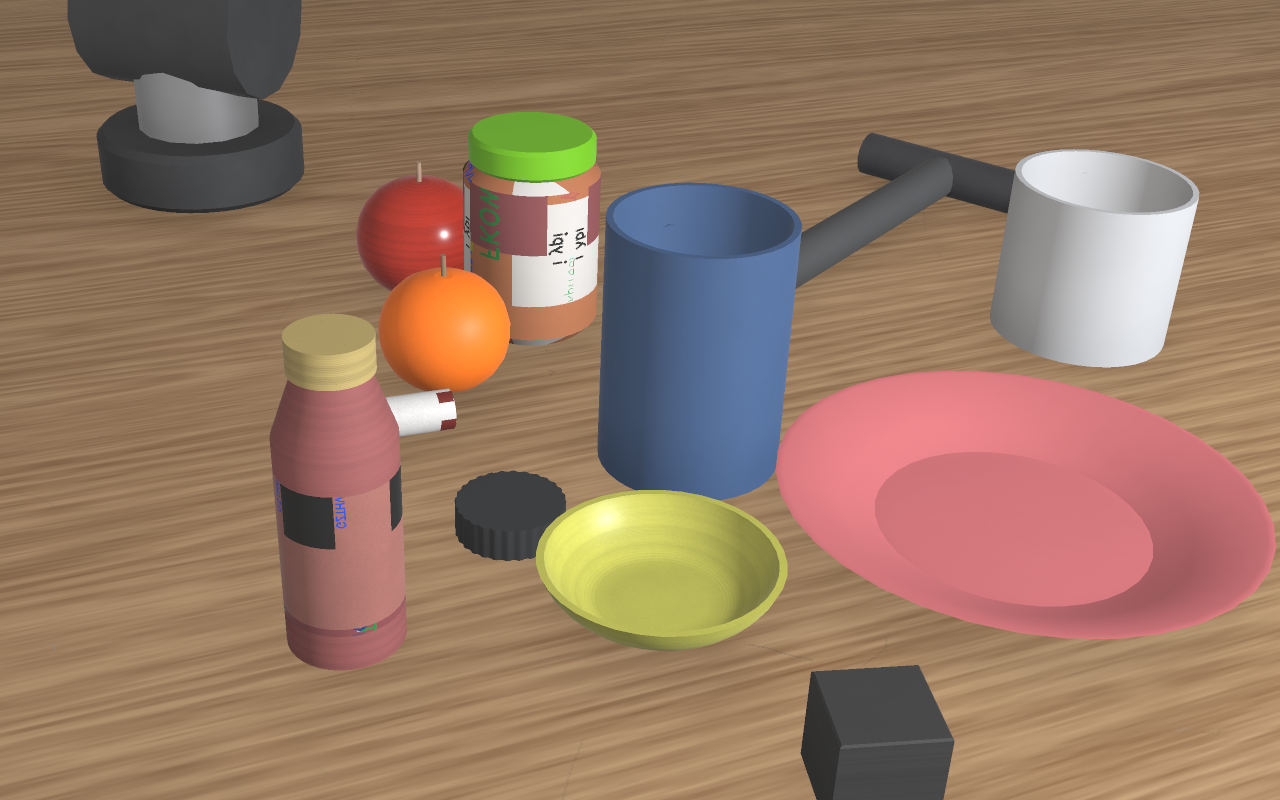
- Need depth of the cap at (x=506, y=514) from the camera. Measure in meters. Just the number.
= 0.603
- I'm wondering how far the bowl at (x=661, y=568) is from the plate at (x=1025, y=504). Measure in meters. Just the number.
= 0.165
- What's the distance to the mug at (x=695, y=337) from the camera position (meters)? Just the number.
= 0.604
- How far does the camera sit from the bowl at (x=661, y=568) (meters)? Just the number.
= 0.593
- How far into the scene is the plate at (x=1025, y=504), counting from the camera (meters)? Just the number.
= 0.645
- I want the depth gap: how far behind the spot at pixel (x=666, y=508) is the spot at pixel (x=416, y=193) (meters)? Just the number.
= 0.166
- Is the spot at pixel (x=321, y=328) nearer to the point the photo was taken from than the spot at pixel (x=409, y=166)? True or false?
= true
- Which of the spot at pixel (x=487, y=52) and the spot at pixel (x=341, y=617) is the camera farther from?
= spot at pixel (x=487, y=52)
